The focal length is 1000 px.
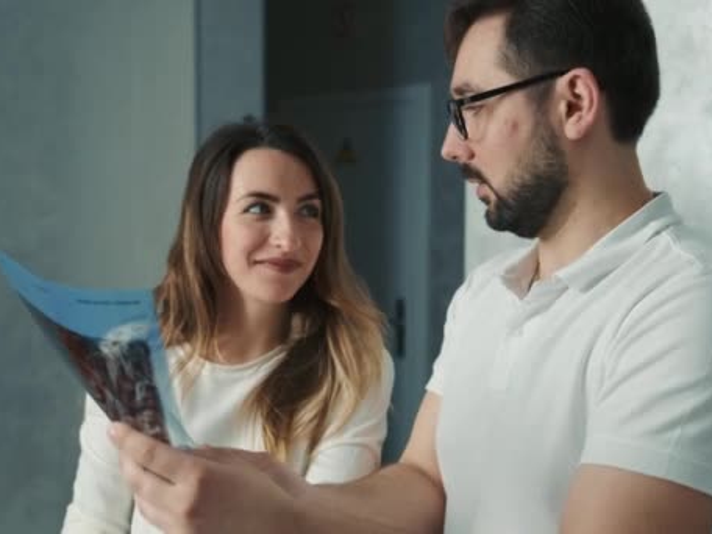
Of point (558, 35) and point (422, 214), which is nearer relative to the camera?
point (558, 35)

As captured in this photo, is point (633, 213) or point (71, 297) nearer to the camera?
point (71, 297)

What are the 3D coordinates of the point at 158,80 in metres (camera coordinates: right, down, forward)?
(-0.67, -0.63, 3.38)

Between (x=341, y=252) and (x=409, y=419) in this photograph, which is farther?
(x=409, y=419)

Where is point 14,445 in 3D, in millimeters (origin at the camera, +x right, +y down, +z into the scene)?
(-1077, 564, 3131)

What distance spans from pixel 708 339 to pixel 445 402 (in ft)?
1.46

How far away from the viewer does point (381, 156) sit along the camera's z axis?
4.77 meters

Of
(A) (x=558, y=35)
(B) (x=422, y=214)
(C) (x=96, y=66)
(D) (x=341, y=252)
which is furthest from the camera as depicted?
(B) (x=422, y=214)

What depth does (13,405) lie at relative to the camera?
311 cm

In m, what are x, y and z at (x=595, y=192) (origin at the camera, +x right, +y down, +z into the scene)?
(0.30, -0.09, 1.24)

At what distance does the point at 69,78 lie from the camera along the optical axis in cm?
321

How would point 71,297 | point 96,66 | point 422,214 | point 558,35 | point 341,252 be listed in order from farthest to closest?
point 422,214
point 96,66
point 341,252
point 558,35
point 71,297

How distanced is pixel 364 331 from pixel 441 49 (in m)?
2.75

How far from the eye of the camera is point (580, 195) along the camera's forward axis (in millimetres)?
1240

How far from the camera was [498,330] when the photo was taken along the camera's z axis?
1.33 m

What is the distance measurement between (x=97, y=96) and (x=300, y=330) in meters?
1.67

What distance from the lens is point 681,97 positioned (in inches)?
56.0

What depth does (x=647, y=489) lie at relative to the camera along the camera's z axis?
1.00m

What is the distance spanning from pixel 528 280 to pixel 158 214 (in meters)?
2.22

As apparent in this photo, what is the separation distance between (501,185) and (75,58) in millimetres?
2308

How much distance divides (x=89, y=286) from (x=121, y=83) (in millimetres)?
684

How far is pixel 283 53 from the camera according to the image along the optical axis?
16.5ft

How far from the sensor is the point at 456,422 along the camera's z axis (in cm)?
133
